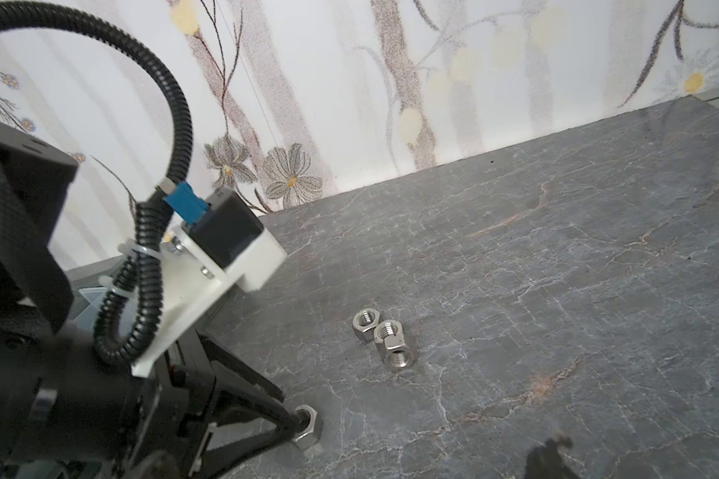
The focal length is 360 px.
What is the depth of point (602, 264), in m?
0.280
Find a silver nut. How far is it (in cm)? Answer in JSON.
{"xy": [398, 348], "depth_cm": 26.3}
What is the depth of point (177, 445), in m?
0.158
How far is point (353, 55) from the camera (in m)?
0.467
